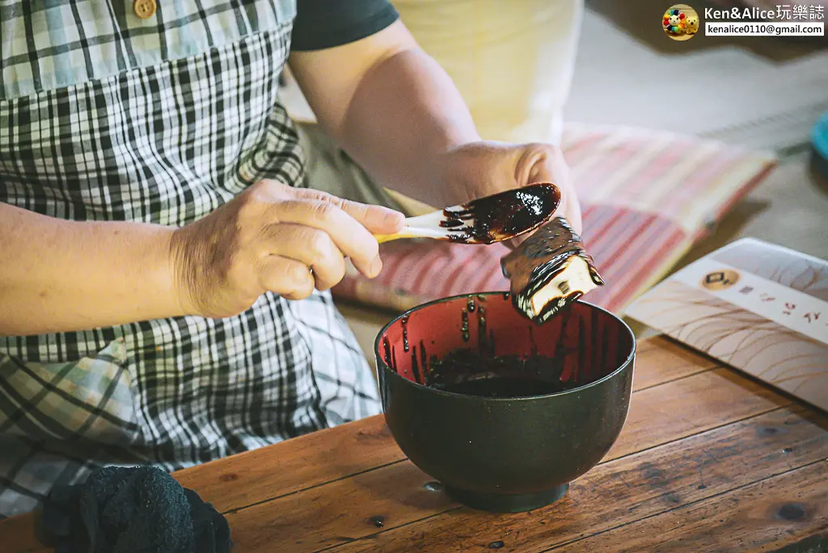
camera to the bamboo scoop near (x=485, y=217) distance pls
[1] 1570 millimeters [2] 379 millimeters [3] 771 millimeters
3

